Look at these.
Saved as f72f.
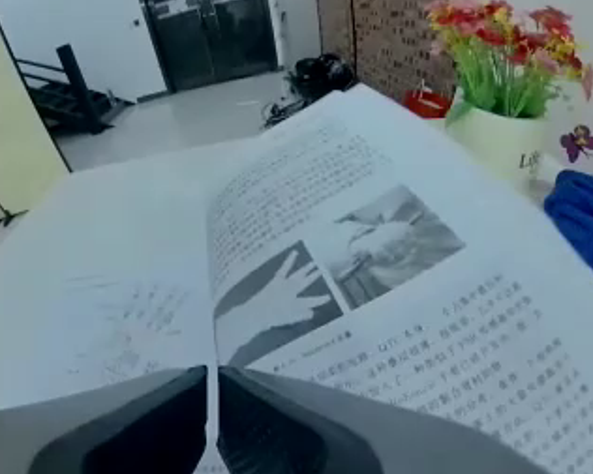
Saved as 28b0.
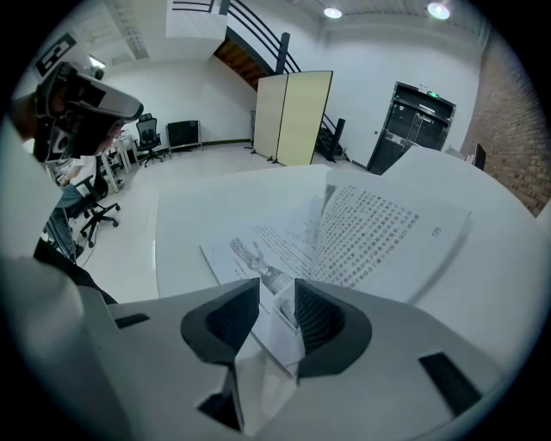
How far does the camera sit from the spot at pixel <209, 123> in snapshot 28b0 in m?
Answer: 3.02
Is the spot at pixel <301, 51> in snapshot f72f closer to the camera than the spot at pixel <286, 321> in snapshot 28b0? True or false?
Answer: False
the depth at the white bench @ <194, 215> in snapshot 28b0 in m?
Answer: 0.21
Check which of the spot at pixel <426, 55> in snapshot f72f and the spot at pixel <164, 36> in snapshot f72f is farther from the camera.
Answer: spot at pixel <164, 36> in snapshot f72f
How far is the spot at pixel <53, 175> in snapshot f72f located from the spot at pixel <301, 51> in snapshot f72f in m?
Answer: 3.43
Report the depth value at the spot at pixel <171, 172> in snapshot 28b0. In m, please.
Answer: 1.98
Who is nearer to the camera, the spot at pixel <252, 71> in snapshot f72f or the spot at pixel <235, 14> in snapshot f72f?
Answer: spot at pixel <235, 14> in snapshot f72f
